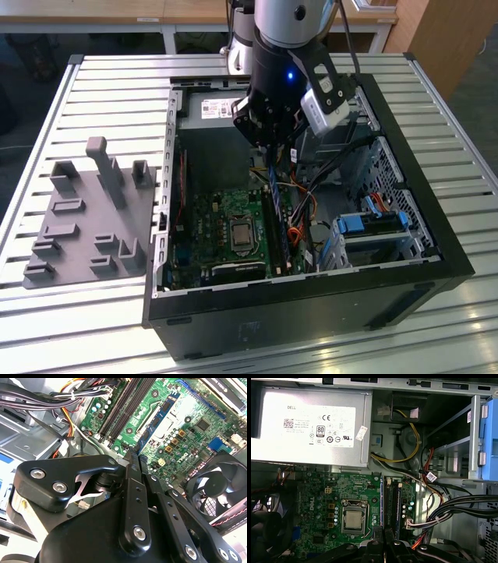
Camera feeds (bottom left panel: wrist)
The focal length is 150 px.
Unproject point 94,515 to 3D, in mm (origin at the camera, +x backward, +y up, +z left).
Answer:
(-70, -21, 13)

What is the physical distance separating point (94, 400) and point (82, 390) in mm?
61

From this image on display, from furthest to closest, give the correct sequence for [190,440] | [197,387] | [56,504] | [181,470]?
[181,470] → [190,440] → [197,387] → [56,504]

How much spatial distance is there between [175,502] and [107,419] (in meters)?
0.20

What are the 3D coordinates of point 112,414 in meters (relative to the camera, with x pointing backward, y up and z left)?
(-0.261, 0.094, 0.018)

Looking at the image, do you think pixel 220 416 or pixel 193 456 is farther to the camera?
pixel 193 456

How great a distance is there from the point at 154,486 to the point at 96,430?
0.664ft

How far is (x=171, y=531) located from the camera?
2.86 inches

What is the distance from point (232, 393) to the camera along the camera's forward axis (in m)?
0.18

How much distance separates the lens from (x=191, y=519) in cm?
9.9

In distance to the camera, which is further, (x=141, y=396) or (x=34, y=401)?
(x=141, y=396)

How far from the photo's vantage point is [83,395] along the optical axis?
0.20 metres

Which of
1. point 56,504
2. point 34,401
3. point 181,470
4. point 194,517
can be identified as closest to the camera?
point 56,504

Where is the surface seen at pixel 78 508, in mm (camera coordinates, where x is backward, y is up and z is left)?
(-282, -72, 82)

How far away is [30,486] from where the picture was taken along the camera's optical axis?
67mm

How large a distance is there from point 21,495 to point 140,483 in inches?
2.79

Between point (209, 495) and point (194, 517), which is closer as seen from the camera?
point (194, 517)

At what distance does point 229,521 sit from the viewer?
192mm

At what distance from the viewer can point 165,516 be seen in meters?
0.08

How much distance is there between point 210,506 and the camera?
0.728 ft

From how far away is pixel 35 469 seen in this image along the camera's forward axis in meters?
0.07

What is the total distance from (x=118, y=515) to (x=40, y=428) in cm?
19.7

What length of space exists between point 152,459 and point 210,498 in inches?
5.03
